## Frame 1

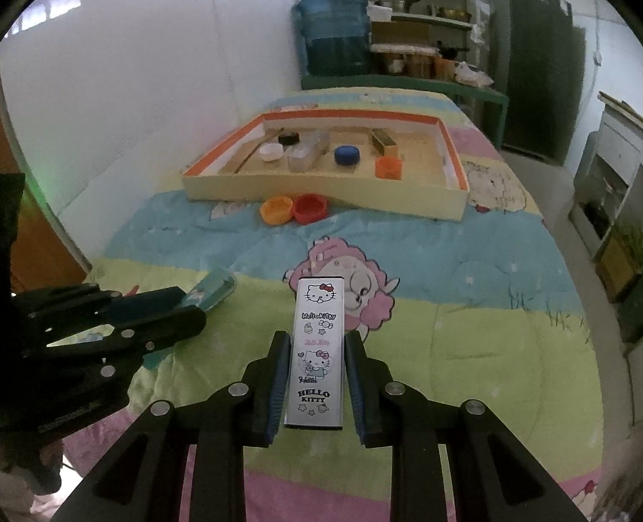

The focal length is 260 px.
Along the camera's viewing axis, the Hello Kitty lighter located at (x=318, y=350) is 11.5 cm out.
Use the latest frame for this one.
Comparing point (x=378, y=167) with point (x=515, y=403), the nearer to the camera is point (x=515, y=403).
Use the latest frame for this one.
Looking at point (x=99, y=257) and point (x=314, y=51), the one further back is point (x=314, y=51).
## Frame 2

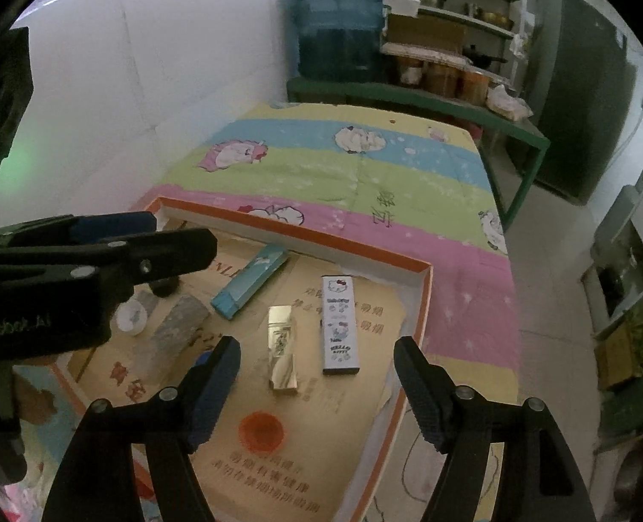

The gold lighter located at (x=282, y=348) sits 16.4 cm from the camera.
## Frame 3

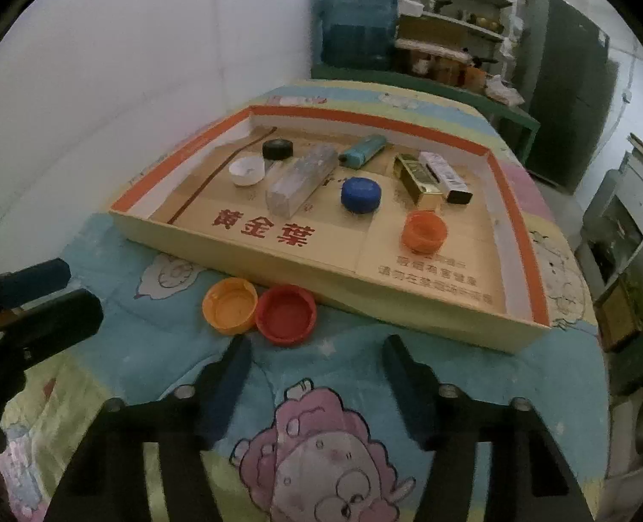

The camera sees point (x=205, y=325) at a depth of 13.1 cm.
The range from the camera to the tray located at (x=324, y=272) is 12.0 cm.
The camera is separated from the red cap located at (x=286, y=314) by 12.9 cm.
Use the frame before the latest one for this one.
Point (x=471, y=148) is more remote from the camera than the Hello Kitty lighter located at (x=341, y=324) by 22.1 cm.
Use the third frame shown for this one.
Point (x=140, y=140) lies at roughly 24.8 cm from the camera.
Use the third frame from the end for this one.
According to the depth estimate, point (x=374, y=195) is 22.1 cm from the camera.
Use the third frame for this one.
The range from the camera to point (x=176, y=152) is 20.6 cm.
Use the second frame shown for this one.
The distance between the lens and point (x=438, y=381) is 7.8 cm.
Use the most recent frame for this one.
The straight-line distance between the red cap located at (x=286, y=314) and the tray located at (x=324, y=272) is 3.0 cm.
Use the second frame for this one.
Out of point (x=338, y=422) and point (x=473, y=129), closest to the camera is point (x=338, y=422).
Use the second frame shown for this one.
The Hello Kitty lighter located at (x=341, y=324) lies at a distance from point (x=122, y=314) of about 19.3 cm.
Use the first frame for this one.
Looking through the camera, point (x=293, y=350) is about 11.6 cm away.
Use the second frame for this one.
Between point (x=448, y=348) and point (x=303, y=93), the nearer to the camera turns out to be point (x=448, y=348).
